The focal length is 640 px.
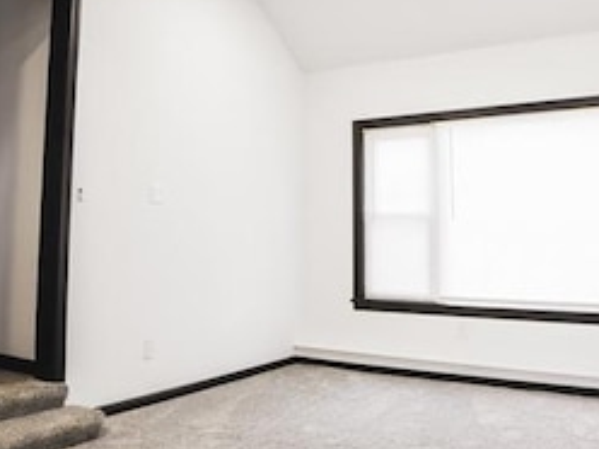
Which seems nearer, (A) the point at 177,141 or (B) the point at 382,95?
(A) the point at 177,141

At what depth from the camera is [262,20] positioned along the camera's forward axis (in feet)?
16.6

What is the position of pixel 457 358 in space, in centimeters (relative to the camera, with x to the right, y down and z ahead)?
(116, 98, 495)

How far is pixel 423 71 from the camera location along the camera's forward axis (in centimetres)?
518

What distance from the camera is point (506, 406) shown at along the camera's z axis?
4114 mm

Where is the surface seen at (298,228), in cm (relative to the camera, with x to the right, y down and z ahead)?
(-3, 1, 555)

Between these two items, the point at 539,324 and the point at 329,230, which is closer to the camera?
the point at 539,324

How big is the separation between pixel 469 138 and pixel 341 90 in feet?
3.87

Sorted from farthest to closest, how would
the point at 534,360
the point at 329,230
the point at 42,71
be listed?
the point at 329,230
the point at 534,360
the point at 42,71

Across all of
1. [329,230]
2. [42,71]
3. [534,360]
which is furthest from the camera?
[329,230]

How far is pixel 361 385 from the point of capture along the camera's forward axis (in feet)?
15.4

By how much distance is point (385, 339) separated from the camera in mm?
5235

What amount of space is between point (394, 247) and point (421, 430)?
2.02m

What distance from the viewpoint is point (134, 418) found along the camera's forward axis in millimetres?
3529

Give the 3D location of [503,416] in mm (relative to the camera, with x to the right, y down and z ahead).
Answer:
(1160, 1089, 3869)

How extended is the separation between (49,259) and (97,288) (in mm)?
351

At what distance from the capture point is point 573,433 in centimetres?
354

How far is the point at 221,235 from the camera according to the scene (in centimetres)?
455

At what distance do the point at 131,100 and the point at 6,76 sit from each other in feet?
2.87

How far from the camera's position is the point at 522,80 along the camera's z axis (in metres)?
4.81

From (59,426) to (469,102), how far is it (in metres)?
3.68

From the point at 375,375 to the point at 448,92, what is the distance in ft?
7.46

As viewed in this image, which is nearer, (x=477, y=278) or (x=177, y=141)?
(x=177, y=141)
